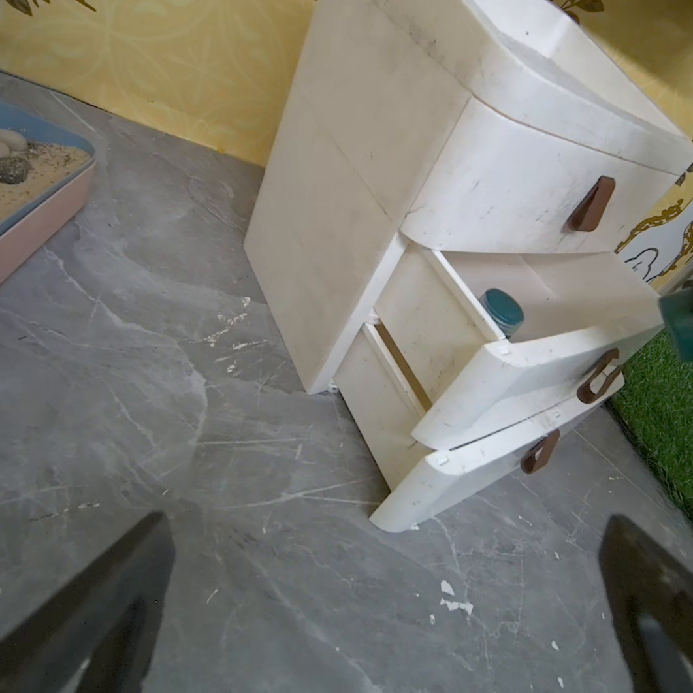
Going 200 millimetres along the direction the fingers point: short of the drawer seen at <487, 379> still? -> no
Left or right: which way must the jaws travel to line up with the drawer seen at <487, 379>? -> Right.
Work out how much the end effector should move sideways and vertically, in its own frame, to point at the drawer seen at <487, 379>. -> Right by 53 millimetres / down by 46 millimetres.
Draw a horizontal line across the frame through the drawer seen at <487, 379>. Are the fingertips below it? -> Yes.
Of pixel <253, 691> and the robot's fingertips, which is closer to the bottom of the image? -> Pixel <253, 691>.
